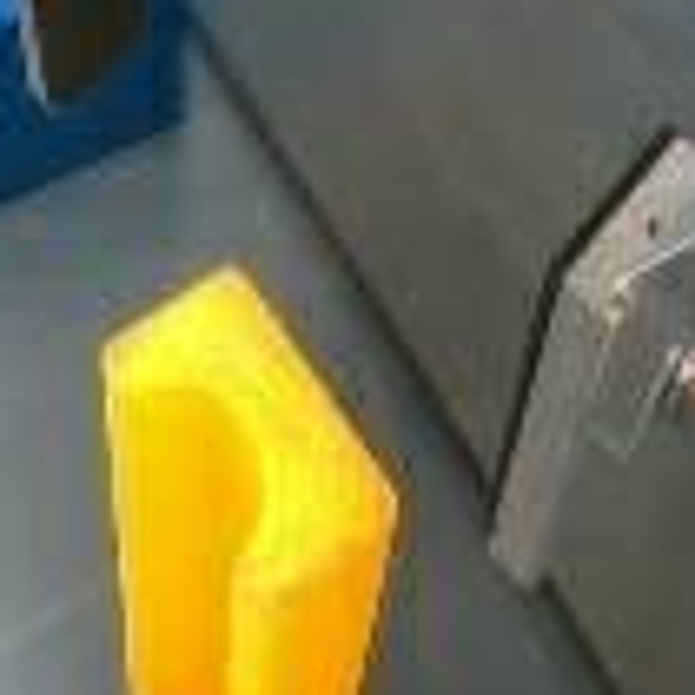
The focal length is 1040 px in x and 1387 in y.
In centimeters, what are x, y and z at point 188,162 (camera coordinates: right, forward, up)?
(-5.3, 34.1, 4.6)

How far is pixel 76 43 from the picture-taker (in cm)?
14.9

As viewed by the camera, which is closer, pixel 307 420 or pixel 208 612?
pixel 307 420

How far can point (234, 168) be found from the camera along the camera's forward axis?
34.2 centimetres

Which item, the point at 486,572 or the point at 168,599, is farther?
the point at 486,572

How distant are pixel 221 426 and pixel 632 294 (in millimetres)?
83

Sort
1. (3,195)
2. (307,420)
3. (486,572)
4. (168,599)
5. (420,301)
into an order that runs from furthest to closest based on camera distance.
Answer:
1. (3,195)
2. (420,301)
3. (486,572)
4. (168,599)
5. (307,420)

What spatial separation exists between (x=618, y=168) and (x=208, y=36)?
155 millimetres

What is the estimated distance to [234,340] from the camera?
6.94 inches

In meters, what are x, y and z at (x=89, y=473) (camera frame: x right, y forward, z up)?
(-0.071, 0.278, -0.026)

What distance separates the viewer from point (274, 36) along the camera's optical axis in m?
0.343

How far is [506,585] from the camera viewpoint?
0.907 ft

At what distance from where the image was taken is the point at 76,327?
11.90 inches

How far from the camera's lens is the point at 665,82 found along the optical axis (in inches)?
10.54

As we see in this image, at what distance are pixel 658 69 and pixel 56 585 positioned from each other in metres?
0.181

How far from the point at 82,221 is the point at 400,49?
105mm

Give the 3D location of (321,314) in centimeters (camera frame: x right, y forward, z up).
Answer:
(-0.9, 31.5, 0.7)

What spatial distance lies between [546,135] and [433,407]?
64 mm

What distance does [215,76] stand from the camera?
363 millimetres

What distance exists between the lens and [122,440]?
178 millimetres

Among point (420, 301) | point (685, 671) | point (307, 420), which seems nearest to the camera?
point (307, 420)

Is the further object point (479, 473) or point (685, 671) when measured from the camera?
point (479, 473)
